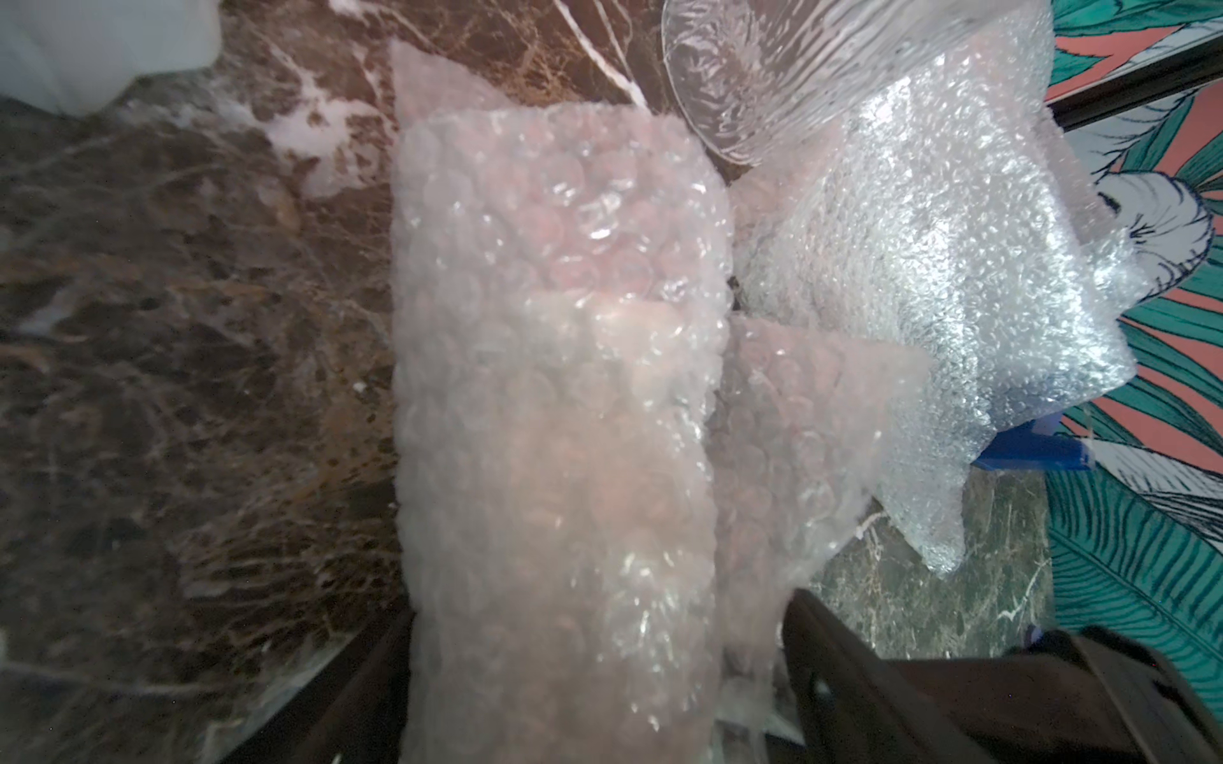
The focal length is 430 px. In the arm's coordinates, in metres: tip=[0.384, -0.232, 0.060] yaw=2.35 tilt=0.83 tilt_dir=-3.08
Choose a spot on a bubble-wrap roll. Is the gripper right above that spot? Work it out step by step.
Bubble-wrap roll: pixel (562, 234)
Going straight down, the gripper lands at: (521, 565)
Offset right in the picture ≈ -0.022 m, ignoring height (the point only appears right of the landing spot because of the viewpoint)
Offset up in the picture ≈ 0.070 m
Picture right, in the arm's axes = (cos(yaw), sin(yaw)) = (cos(2.35), sin(2.35)) = (-0.703, 0.711)
Picture up, in the arm's axes = (-sin(yaw), cos(yaw)) = (-0.711, -0.703)
Move = offset right · picture right + offset up · picture up = -0.022 · (-0.703, 0.711) + 0.070 · (-0.711, -0.703) = (-0.034, -0.065) m
Target = tip + move = (0.384, -0.232) + (-0.034, -0.065) = (0.350, -0.297) m
Length of the move = √((-0.034)² + (-0.065)²) = 0.073 m
Lined up (within 0.02 m)? 0.073 ≥ 0.02, so no
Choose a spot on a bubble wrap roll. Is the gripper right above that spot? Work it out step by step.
Bubble wrap roll: pixel (906, 234)
Going straight down, the gripper lands at: (521, 565)
Offset right in the picture ≈ 0.252 m
Offset up in the picture ≈ 0.151 m
Picture right, in the arm's axes = (cos(yaw), sin(yaw)) = (cos(2.35), sin(2.35)) = (-0.703, 0.711)
Picture up, in the arm's axes = (-sin(yaw), cos(yaw)) = (-0.711, -0.703)
Move = offset right · picture right + offset up · picture up = 0.252 · (-0.703, 0.711) + 0.151 · (-0.711, -0.703) = (-0.285, 0.073) m
Target = tip + move = (0.384, -0.232) + (-0.285, 0.073) = (0.099, -0.159) m
Length of the move = √((-0.285)² + 0.073²) = 0.294 m
Lined up (within 0.02 m)? 0.294 ≥ 0.02, so no
